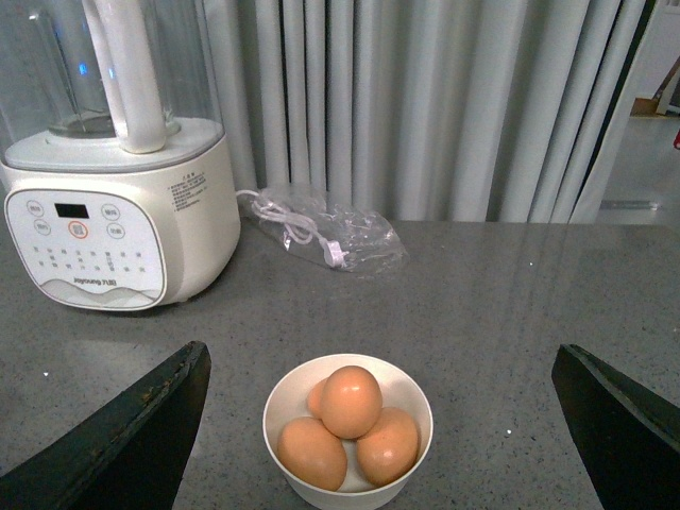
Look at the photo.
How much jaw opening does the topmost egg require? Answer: About 40 mm
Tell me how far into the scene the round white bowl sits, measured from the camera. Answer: About 323 mm
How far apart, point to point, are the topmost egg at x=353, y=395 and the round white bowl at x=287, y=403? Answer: About 72 mm
